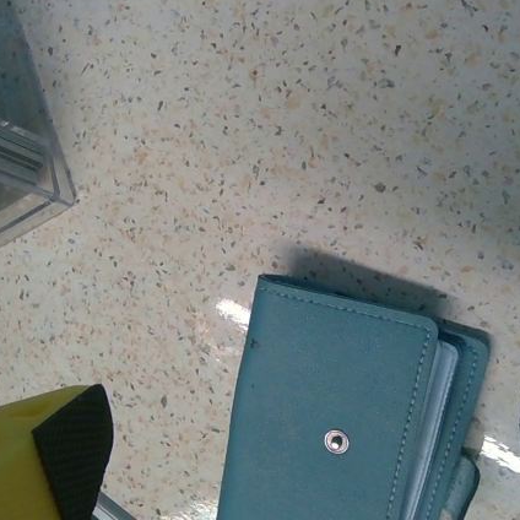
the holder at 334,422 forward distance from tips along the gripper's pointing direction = 0.053 m.
